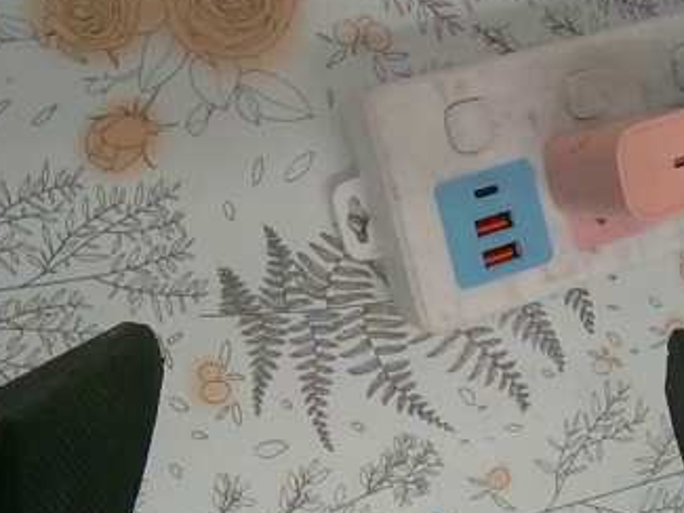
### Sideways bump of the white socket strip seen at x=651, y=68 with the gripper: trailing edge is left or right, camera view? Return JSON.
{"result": "left"}

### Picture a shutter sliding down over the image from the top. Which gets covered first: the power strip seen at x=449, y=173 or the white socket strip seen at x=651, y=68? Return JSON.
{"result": "the white socket strip"}

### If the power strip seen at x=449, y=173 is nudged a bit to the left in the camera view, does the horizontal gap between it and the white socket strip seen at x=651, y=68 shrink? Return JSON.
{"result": "no"}

